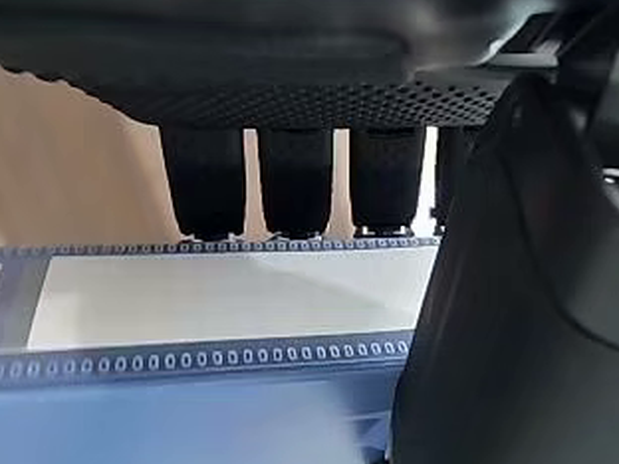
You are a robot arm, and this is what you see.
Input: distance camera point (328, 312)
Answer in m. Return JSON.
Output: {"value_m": 0.104}
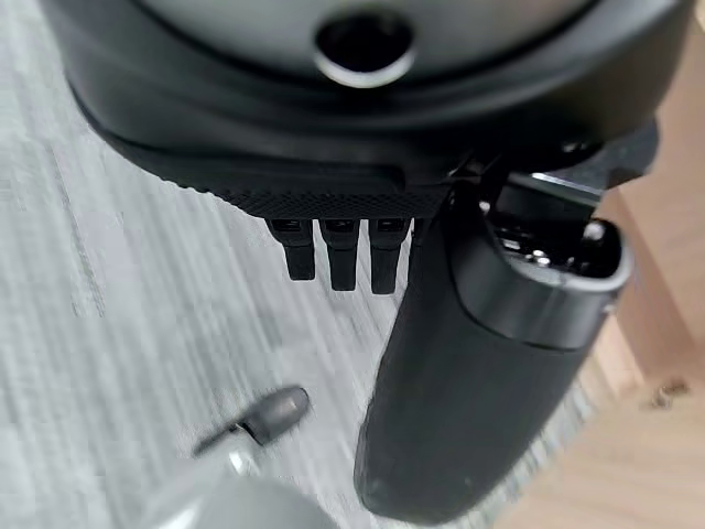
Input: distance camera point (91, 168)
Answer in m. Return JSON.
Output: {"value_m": 0.552}
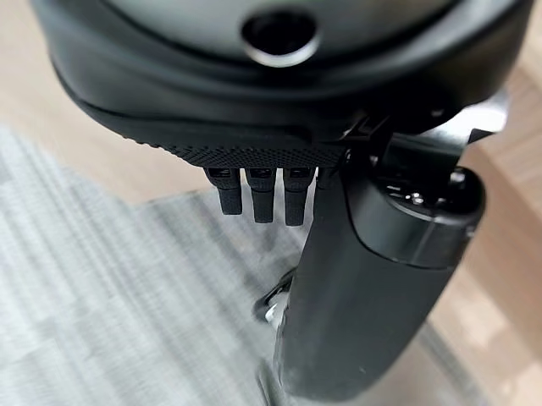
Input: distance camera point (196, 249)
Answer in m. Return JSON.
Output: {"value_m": 0.578}
